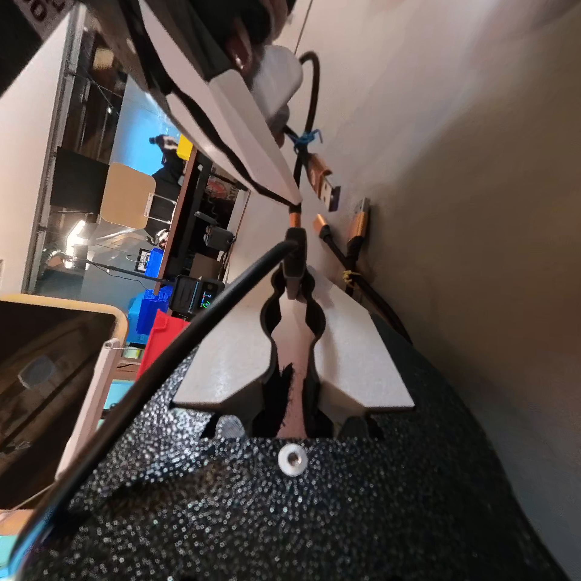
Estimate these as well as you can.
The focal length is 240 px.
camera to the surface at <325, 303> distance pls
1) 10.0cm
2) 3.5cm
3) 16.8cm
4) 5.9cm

1)

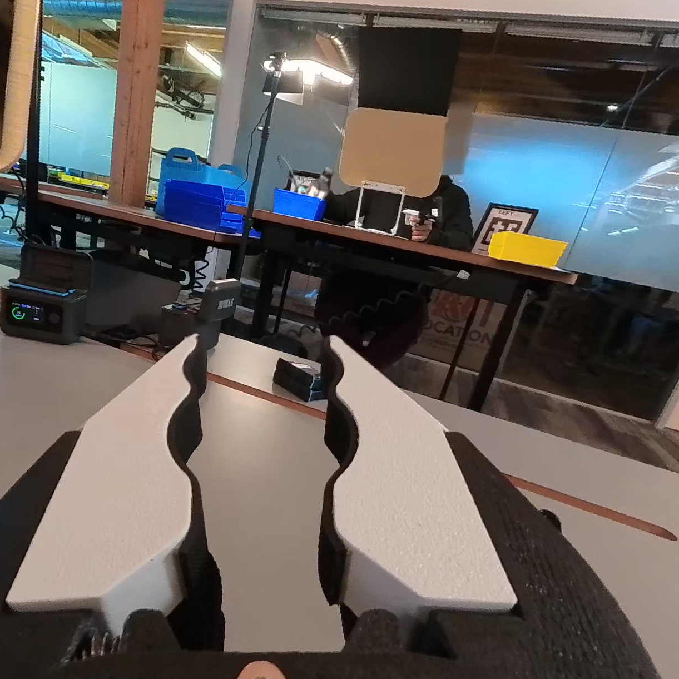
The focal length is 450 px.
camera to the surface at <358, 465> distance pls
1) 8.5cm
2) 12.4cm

1)

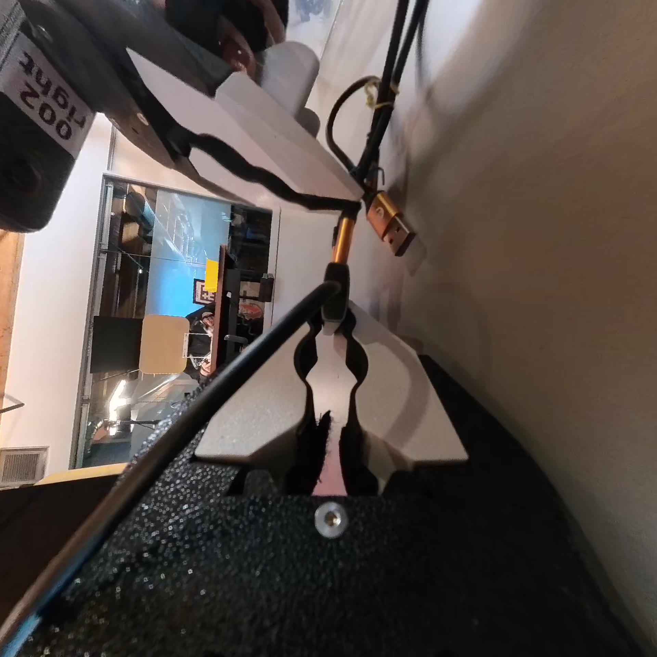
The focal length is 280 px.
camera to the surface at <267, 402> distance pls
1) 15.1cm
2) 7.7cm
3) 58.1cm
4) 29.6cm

2)

